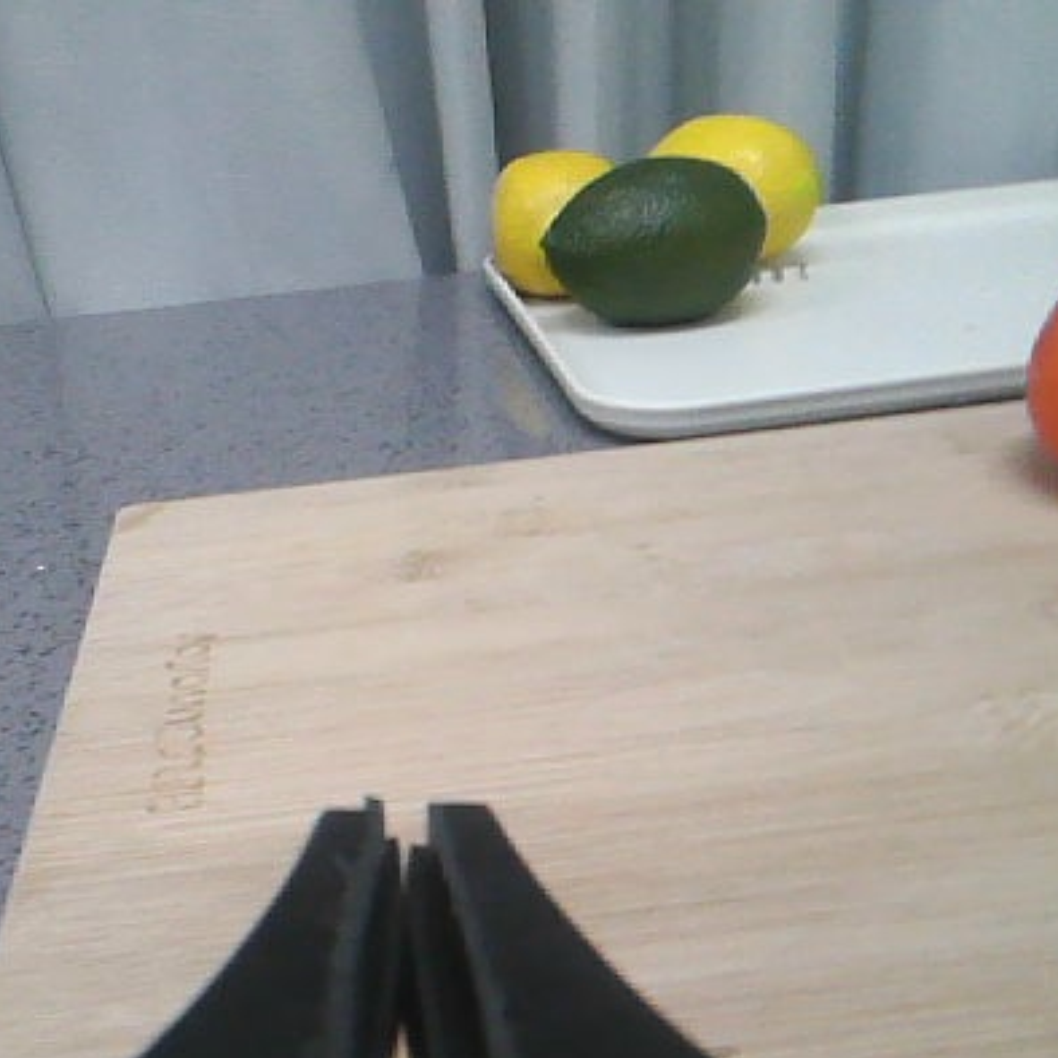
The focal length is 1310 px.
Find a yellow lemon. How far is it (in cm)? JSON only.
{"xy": [761, 149], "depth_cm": 57.1}
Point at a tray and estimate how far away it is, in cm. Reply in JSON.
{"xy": [911, 302], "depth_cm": 53.2}
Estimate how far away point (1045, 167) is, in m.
0.69
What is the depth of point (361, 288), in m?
0.66
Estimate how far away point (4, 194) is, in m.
0.62
